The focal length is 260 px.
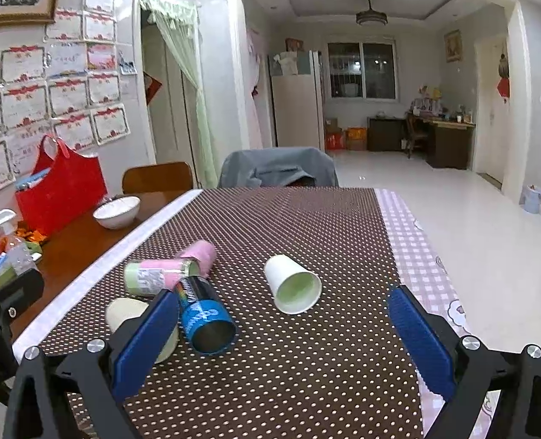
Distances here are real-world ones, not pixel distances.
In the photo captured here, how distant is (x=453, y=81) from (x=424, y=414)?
5009 mm

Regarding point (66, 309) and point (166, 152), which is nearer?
point (66, 309)

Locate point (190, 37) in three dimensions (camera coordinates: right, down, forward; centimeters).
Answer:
(-81.8, -180.3, 207.3)

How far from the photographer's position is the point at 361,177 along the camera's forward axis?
10.884 ft

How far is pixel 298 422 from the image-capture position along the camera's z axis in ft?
0.715

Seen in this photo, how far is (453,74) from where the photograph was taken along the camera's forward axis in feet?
10.522

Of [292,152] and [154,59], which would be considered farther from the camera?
[154,59]

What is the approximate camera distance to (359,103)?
14.307ft

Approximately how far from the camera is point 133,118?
4.915 ft

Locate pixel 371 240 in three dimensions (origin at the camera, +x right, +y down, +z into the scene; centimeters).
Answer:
(22.4, 4.7, 55.3)

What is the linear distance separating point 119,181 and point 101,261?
41.62 inches

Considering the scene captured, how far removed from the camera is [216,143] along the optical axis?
2704 mm

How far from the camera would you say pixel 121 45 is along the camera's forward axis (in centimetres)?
123.4

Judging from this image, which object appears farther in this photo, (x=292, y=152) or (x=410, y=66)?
(x=410, y=66)

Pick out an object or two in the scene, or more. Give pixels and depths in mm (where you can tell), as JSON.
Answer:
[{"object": "white cup", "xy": [290, 283], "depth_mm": 393}, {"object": "pale green cup", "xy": [124, 314]}]

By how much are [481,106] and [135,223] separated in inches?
171.71

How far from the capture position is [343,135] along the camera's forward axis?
462.2cm

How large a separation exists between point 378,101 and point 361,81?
48.4 centimetres
